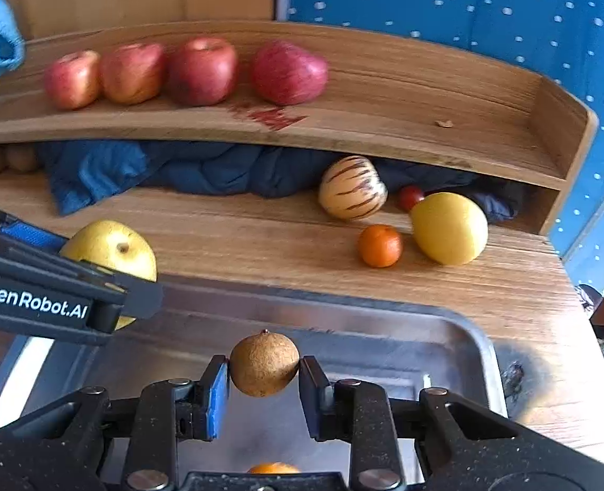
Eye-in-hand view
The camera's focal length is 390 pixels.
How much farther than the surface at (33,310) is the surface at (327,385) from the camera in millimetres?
23 mm.

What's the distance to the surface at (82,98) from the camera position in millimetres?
318 mm.

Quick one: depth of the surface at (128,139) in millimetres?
318 mm.

